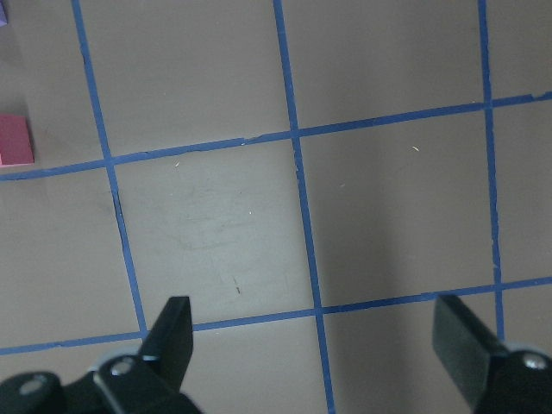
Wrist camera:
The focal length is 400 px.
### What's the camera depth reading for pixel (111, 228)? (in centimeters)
52.9 centimetres.

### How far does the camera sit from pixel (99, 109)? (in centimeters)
That's 50.4 centimetres.

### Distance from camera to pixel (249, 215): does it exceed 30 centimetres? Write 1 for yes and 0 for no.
1

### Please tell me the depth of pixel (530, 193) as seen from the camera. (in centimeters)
Its depth is about 51.4 centimetres.

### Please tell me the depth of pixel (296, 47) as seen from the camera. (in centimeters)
Somewhere near 48.9 centimetres.

